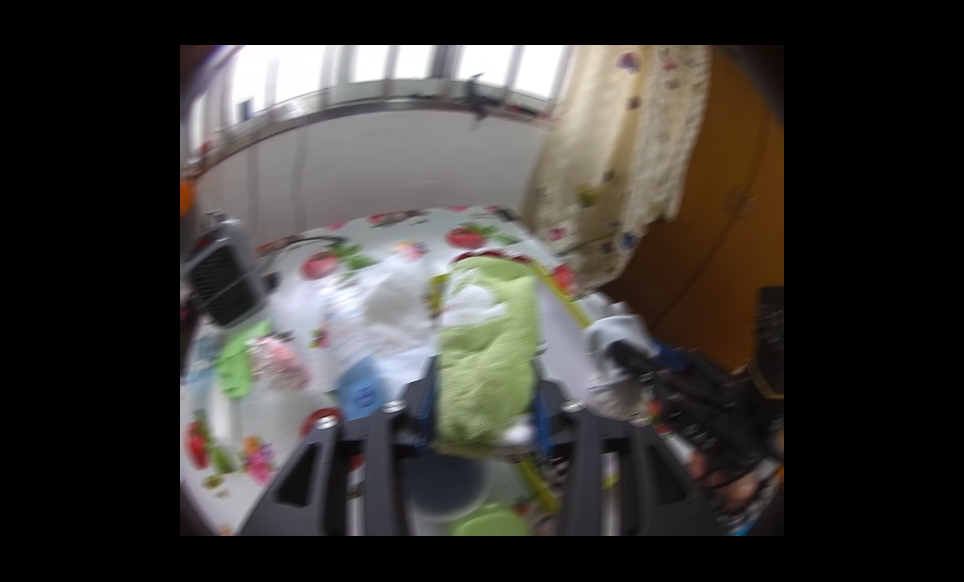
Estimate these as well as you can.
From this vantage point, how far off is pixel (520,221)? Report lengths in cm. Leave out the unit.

68.9

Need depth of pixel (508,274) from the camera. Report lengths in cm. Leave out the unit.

12.5

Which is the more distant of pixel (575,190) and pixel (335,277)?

pixel (575,190)

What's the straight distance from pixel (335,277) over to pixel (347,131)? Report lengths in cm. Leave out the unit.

33.5

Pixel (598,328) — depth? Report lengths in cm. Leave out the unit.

16.2

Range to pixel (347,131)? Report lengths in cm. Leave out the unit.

32.7

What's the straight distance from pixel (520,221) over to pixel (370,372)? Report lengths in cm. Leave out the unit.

65.9

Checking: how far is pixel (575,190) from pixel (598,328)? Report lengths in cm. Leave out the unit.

52.8

